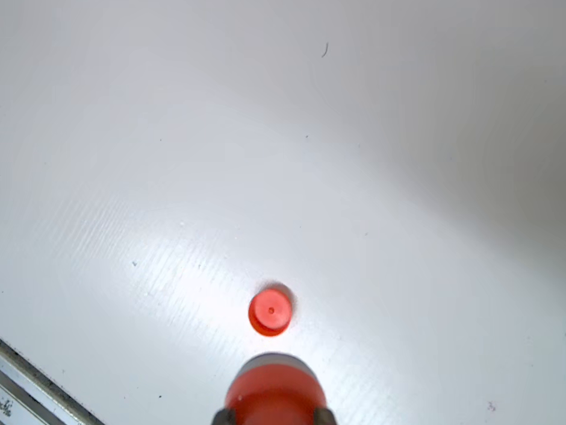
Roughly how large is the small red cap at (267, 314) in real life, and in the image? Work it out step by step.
Actual size ≈ 2.7 cm
Edge pixels: (254, 328), (287, 295)
Apparent size = sqrt((287 - 254)^2 + (328 - 295)^2) = 47 px
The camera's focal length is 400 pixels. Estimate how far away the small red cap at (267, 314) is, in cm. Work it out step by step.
Depth = focal length * actual size / apparent size = 400 * 2.7 / 47 = 23.0 cm
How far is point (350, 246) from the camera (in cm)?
23.7
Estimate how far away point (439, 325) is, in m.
0.231
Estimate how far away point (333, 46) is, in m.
0.234
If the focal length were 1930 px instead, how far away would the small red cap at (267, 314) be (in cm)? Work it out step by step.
Depth = focal length * actual size / apparent size = 1930 * 2.7 / 47 = 110.9 cm
